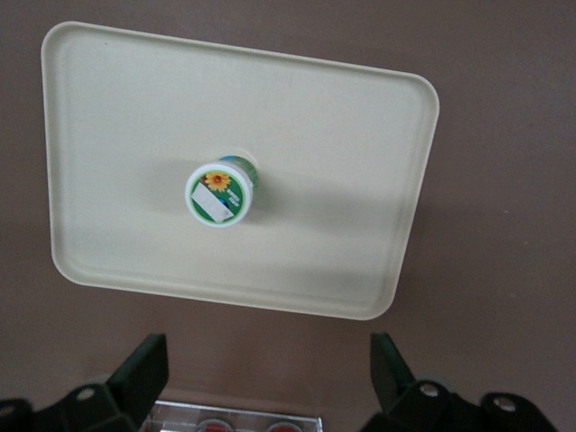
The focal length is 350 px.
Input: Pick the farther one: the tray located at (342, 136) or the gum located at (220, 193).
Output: The tray
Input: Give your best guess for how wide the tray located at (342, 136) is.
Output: Approx. 273 millimeters
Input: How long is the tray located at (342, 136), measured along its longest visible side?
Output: Approx. 388 millimeters
